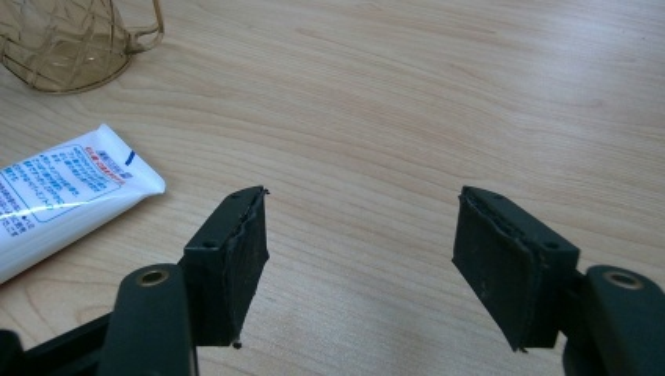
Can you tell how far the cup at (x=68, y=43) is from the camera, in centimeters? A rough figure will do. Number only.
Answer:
20
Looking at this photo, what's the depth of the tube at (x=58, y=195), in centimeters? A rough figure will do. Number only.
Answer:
14
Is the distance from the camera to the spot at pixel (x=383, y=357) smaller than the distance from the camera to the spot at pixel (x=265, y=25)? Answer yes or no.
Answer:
Yes
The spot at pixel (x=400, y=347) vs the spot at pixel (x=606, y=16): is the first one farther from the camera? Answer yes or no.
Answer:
No
